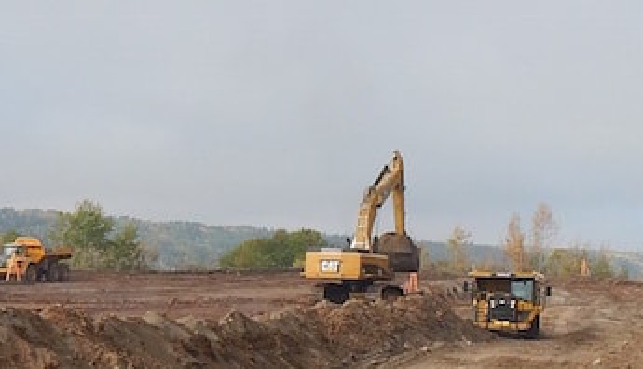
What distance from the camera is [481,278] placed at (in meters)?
32.9

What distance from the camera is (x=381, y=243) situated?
36.5 metres

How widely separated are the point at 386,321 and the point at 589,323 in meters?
12.5

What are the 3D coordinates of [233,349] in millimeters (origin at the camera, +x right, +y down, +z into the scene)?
(-1616, 3090, 21236)

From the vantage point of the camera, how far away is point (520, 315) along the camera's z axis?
106 feet

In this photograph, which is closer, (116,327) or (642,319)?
(116,327)

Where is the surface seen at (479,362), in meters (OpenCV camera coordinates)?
(3.64, 4.10, 25.56)

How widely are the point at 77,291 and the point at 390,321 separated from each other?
58.0ft

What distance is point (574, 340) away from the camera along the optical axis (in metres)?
32.7

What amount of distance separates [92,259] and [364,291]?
46437mm

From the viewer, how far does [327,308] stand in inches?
1124

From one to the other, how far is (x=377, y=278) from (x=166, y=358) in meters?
15.8

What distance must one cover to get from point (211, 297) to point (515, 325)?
14730mm

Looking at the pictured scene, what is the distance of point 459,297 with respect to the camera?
4467 centimetres

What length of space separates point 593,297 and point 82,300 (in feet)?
80.2

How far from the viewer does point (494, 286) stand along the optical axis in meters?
32.9

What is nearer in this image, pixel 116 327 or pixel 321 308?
pixel 116 327

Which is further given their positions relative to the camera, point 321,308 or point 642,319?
point 642,319

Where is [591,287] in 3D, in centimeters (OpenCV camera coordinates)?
(1397, 534, 5709)

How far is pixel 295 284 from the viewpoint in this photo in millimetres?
52875

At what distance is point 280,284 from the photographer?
2079 inches

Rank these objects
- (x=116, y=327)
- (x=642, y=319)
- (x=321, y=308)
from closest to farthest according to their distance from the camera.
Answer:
(x=116, y=327)
(x=321, y=308)
(x=642, y=319)

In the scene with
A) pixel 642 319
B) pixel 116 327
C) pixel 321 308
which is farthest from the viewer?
pixel 642 319
